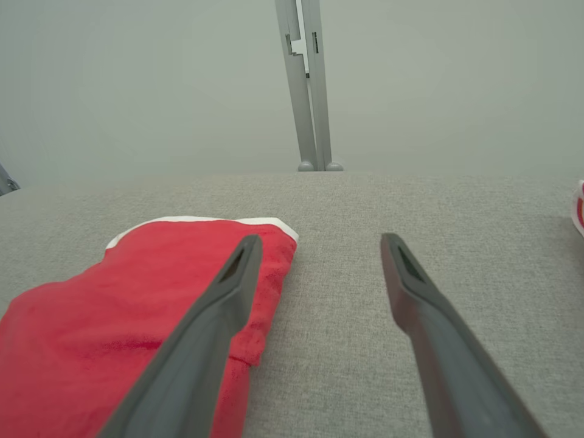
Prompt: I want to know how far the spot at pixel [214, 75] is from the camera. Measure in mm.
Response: 648mm

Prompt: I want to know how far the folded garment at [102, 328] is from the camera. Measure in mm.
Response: 159mm

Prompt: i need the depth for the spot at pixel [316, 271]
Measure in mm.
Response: 234mm

